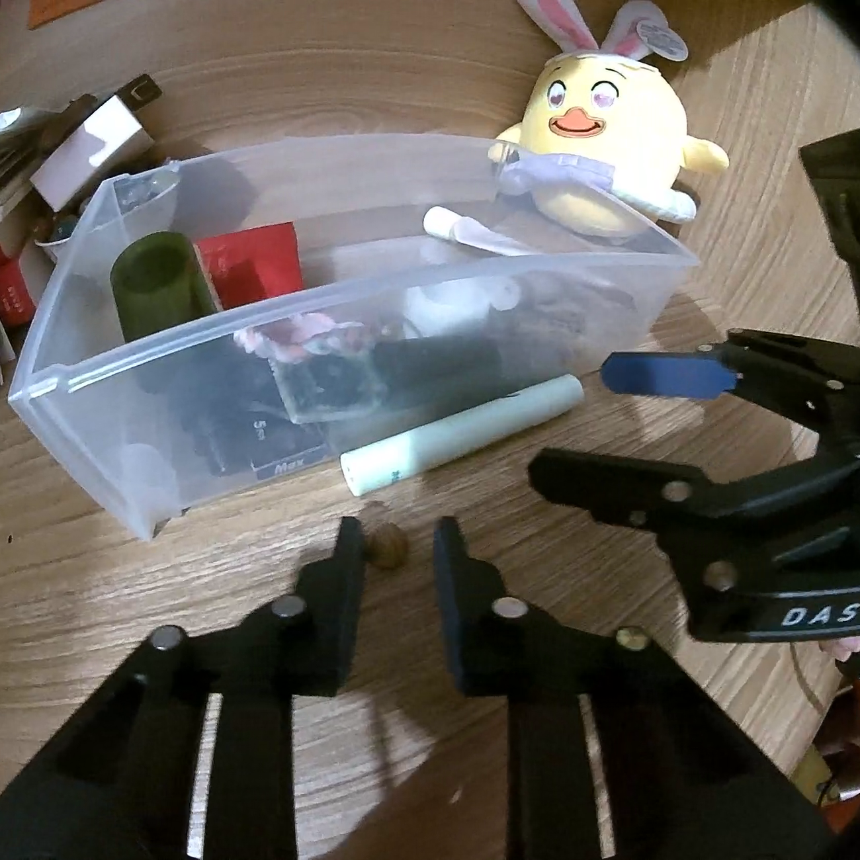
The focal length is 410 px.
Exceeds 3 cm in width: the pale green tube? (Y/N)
N
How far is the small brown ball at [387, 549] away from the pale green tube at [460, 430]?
4.9 cm
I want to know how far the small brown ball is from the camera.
12.7 cm
